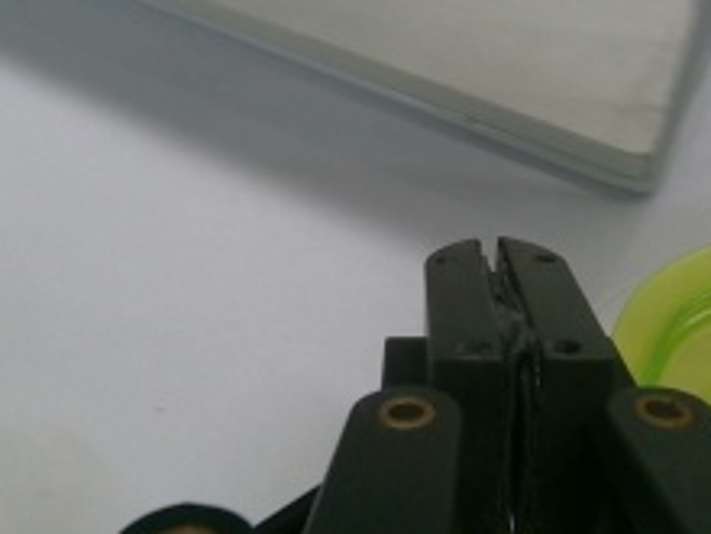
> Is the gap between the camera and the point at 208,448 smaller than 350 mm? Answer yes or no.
Yes.
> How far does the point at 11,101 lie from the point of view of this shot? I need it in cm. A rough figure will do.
24 cm.
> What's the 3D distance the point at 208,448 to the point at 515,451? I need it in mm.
Looks like 109 mm.
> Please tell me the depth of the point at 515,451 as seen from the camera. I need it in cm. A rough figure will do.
The depth is 8 cm.
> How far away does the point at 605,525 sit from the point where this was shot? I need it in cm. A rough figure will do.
Looks like 7 cm.
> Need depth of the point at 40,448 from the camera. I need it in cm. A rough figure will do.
I'd say 18 cm.
